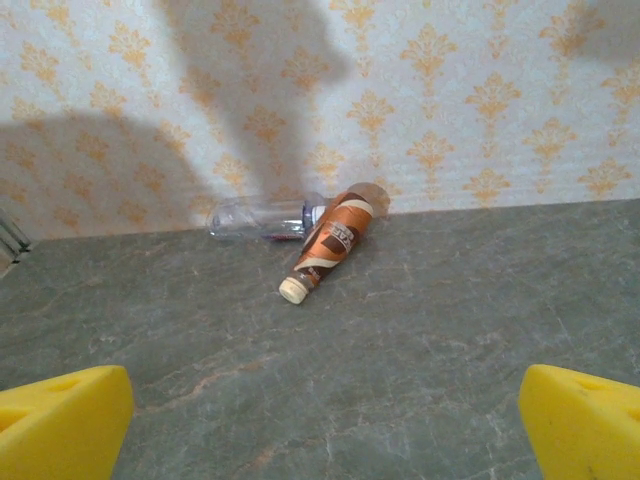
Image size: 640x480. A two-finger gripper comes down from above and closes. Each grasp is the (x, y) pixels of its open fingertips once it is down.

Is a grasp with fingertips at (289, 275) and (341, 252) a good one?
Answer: No

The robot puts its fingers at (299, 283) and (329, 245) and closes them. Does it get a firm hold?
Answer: No

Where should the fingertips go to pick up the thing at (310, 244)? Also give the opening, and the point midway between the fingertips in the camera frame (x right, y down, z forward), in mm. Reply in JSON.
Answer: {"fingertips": [[299, 248], [362, 244]], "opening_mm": 83, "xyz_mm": [8, 13, 511]}

